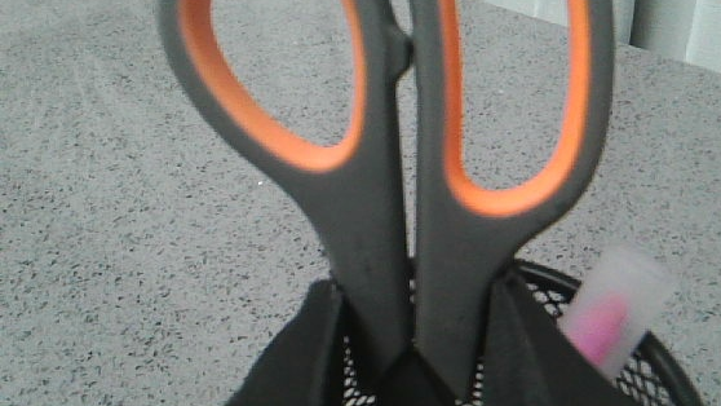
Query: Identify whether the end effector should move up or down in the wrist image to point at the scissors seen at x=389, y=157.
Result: Camera frame says up.
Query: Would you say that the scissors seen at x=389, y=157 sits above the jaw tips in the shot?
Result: Yes.
